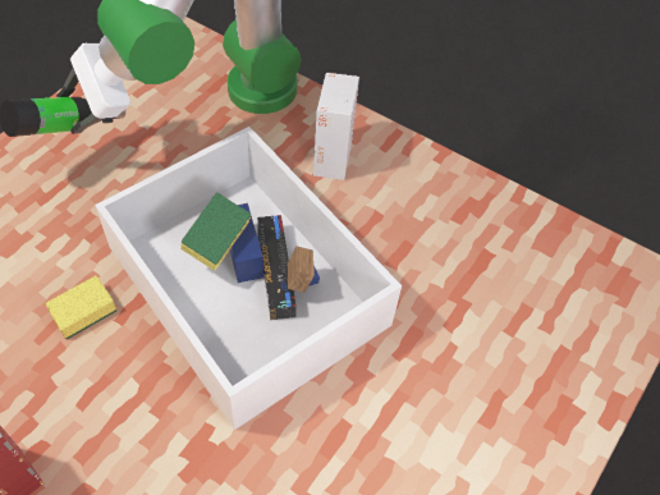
Q: From the spot at 510,125, how far is the block located at 247,253? [cm] Just the number.
A: 160.9
Q: From the box located at 335,125, how far is the spot at 58,297? [cm] Just the number.
A: 54.1
Q: From the spot at 220,441, how far is the spot at 344,117? [cm] Just the number.
A: 55.8
Q: From the spot at 321,206, how far is the spot at 136,225? [cm] Just the number.
A: 32.7
Q: Is the distance from the camera to the box located at 335,125 greater than the distance to the spot at 220,441?
A: yes
